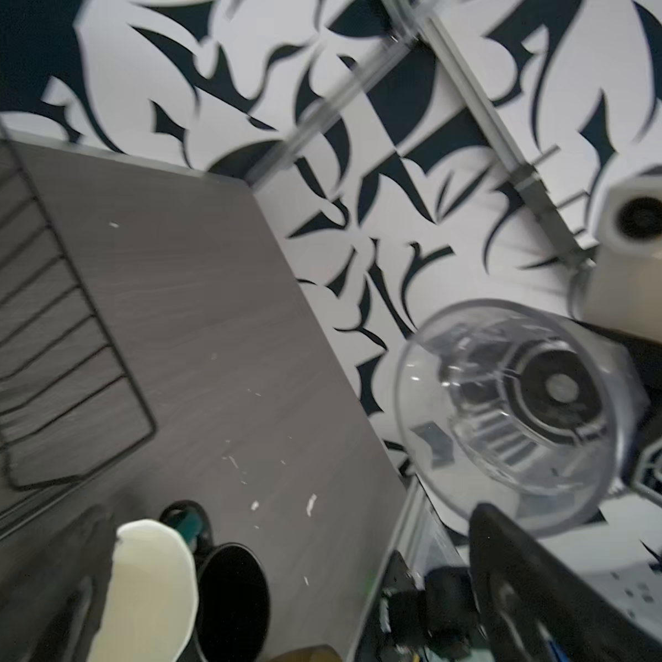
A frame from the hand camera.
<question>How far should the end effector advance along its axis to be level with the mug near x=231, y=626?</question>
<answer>0.106 metres</answer>
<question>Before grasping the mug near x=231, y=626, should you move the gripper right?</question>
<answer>Nope</answer>
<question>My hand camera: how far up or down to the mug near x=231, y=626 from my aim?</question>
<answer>Down: 0.269 metres</answer>
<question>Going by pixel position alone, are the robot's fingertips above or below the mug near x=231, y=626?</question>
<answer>Above</answer>
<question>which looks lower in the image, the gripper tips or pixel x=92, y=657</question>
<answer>Pixel x=92, y=657</answer>
